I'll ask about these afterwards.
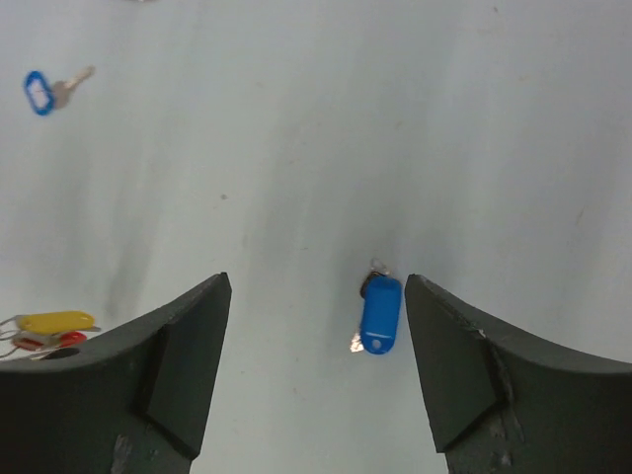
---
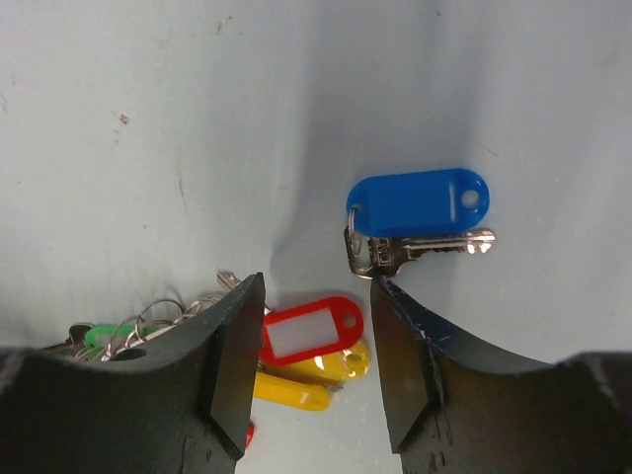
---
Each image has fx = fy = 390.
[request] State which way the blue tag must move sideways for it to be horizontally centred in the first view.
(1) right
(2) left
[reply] 1
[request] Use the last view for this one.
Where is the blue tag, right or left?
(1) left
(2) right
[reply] 2
